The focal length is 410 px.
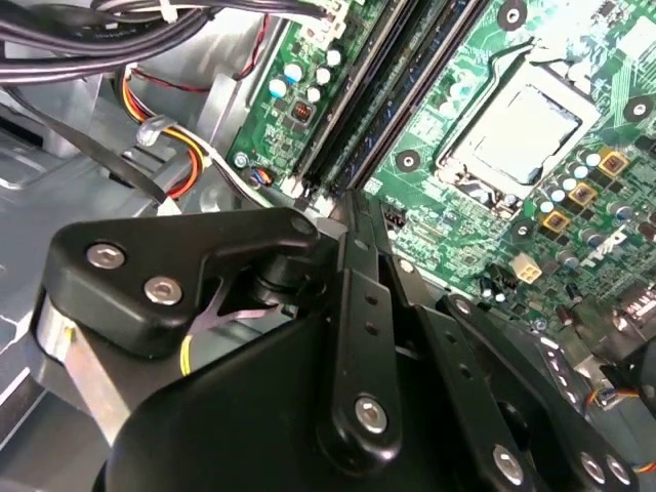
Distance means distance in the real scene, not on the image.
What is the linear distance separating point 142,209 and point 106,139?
6.2cm

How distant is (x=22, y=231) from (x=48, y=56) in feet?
0.184

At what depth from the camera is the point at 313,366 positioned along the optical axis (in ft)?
0.258

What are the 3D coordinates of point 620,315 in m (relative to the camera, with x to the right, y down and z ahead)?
(0.175, 0.043, 0.239)

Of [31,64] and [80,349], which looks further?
[31,64]

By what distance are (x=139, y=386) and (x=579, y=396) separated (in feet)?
0.806

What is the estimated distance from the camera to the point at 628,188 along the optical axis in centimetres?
20.4

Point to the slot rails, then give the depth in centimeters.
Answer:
(400,92), 18.5 centimeters

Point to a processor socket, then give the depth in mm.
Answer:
(523,127), 187 mm

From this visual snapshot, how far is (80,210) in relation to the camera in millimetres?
130

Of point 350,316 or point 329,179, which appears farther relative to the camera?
point 329,179

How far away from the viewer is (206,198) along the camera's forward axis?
23.4 cm

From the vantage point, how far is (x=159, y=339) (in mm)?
71

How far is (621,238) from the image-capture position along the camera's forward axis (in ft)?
0.718

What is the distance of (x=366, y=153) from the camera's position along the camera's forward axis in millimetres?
198

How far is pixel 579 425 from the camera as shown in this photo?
0.299ft

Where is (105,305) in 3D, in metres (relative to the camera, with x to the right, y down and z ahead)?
(-0.038, 0.011, 0.069)

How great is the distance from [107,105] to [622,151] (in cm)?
24.6
